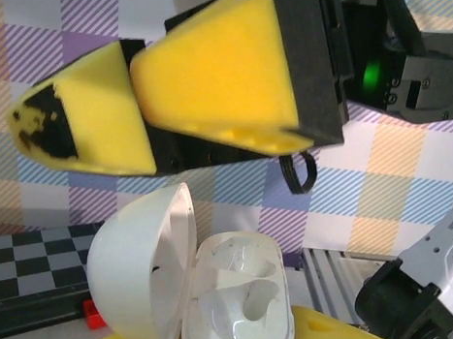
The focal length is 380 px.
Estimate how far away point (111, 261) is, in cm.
6.5
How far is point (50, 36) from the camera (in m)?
0.59
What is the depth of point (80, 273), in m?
0.51
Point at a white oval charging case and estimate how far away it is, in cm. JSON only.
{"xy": [221, 293], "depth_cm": 7.3}
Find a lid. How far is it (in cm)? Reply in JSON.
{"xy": [142, 252], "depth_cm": 6.4}
